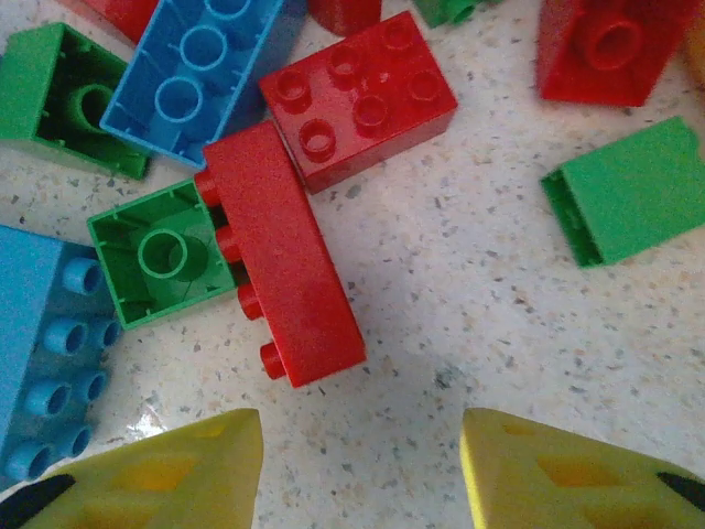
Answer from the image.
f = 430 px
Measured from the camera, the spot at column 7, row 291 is 4.1 inches away.
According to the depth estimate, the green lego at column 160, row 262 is 4.8 inches from the camera.
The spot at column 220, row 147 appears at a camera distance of 4.2 inches.
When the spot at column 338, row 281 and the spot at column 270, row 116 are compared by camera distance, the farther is the spot at column 270, row 116.
